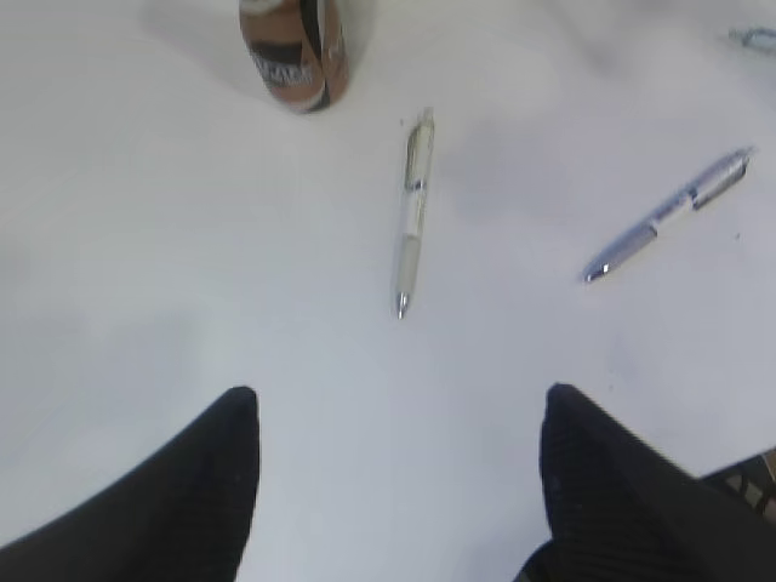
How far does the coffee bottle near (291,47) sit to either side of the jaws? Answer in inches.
2.3in to the left.

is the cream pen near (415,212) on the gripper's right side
Yes.

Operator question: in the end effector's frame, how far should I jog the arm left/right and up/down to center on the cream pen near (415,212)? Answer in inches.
0.5in to the right, 1.2in down.

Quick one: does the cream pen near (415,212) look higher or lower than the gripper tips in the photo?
Higher.

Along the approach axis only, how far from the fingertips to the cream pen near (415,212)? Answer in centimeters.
Approx. 27.4cm.

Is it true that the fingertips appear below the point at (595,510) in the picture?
No.

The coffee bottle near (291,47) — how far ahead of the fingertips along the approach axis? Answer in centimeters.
Approx. 25.4cm.

